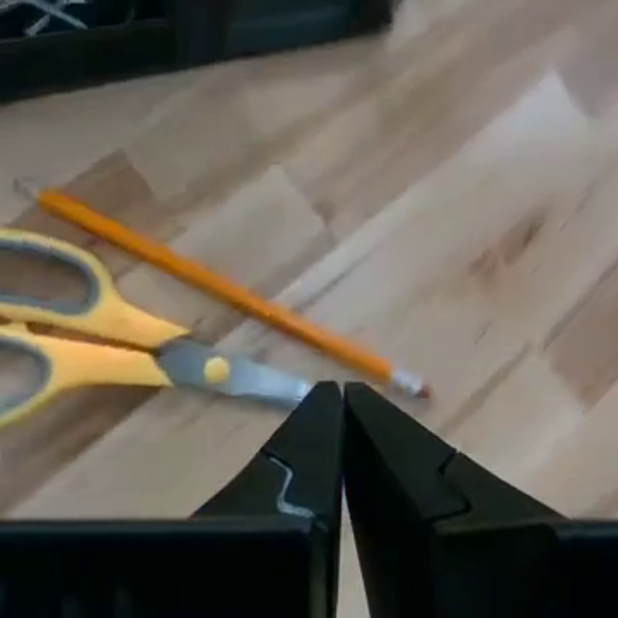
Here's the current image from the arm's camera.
**Tearing strips off a print of this image starting at its top, which of the orange-handled scissors seen at 181,361 or the orange pencil seen at 62,205 is torn away first?
A. the orange pencil
B. the orange-handled scissors**
A

**If the two objects switched spots, which would shift right in the camera's view, the orange-handled scissors seen at 181,361 or the orange pencil seen at 62,205?
A. the orange-handled scissors
B. the orange pencil**
B

**Approaching the orange-handled scissors seen at 181,361 to sweep it over to the orange pencil seen at 62,205: come at it from the right or left, in camera terms?
A. right
B. left**
A

